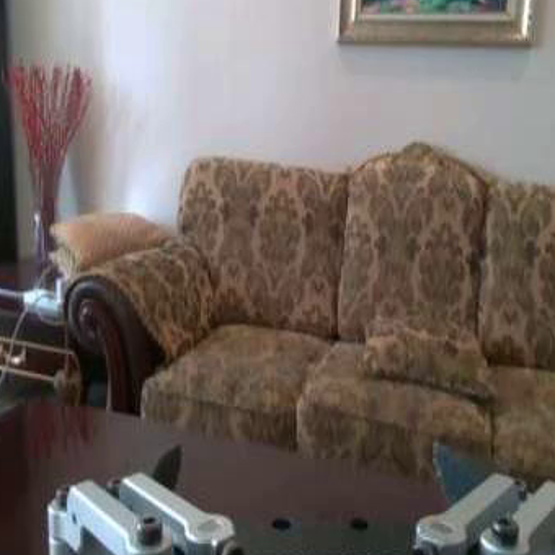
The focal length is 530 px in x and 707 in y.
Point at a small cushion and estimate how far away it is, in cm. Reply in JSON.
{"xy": [92, 239], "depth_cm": 228.3}
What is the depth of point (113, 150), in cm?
276.2
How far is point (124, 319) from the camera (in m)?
1.790
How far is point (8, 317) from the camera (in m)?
2.044
